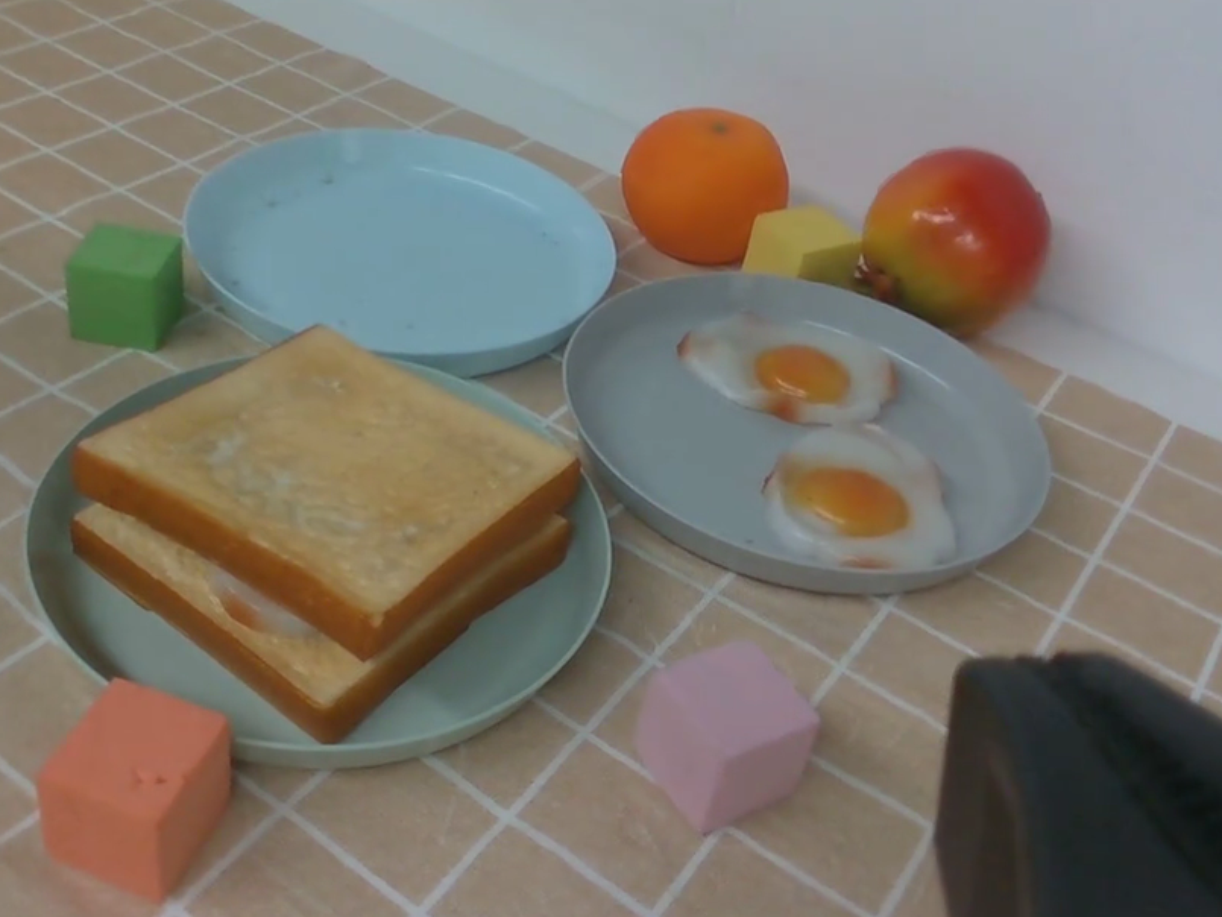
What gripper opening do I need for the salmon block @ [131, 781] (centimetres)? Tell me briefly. To grasp the salmon block @ [131, 781], the gripper must open about 4.7 cm.
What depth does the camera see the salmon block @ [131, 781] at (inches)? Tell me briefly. Along the camera's viewing axis, the salmon block @ [131, 781] is 13.5 in out.
